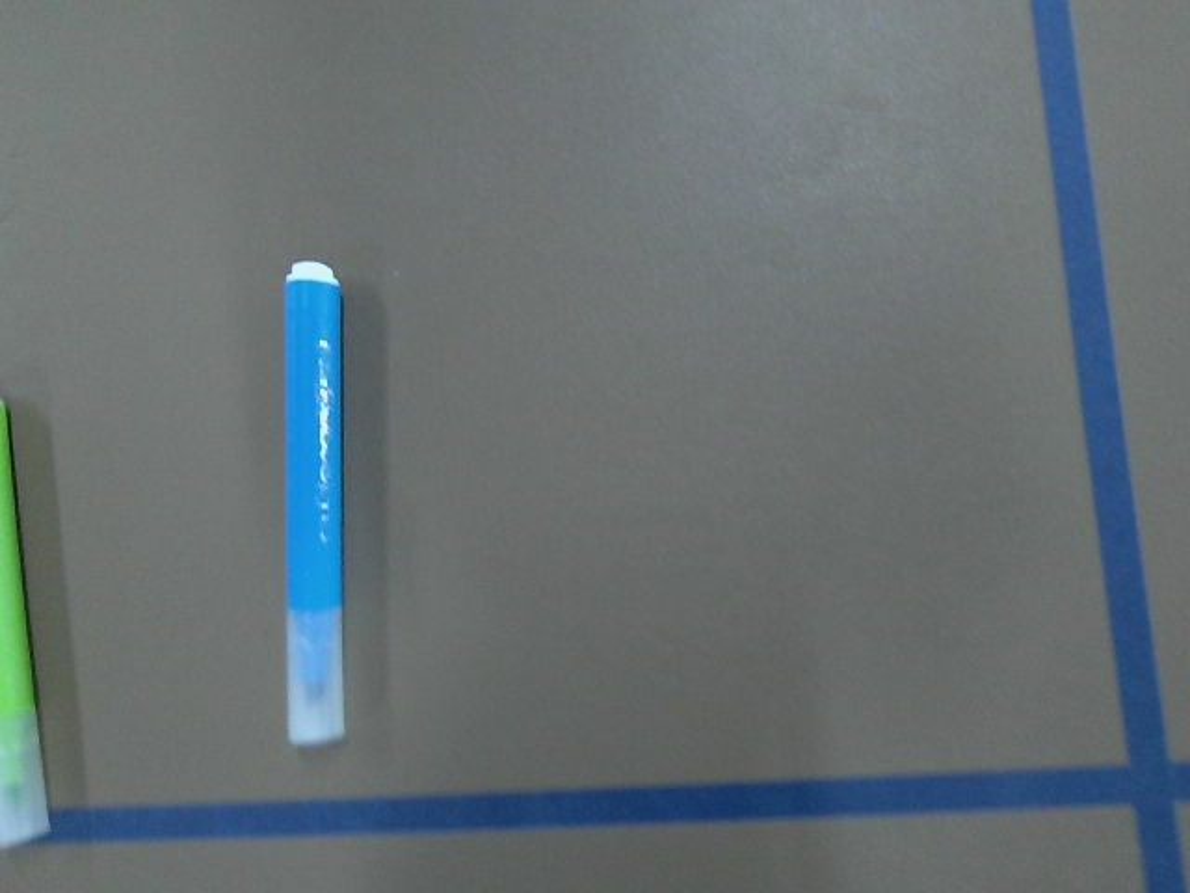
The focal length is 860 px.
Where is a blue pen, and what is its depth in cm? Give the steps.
Pixel: (311, 287)
Endpoints: (313, 263), (315, 743)
Apparent span = √((315 − 313)² + (743 − 263)²) = 480 px
True span ≈ 13.3 cm
Distance from the camera = focal length × true span / apparent span = 860 × 13.3 / 480 = 23.8 cm
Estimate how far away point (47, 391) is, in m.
0.255
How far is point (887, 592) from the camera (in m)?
0.227
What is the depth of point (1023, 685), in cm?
22.2
